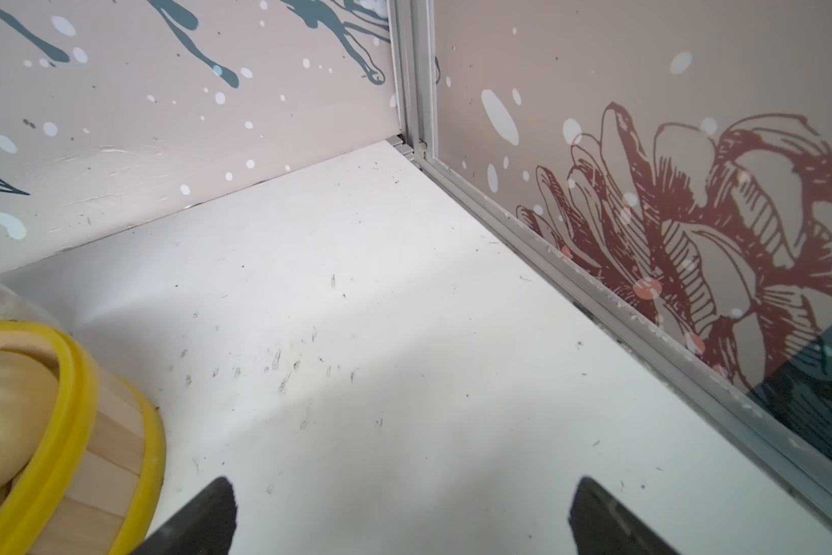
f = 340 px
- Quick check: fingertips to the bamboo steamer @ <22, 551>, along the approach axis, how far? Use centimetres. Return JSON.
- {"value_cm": 0.7}
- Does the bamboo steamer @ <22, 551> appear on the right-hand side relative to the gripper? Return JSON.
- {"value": false}
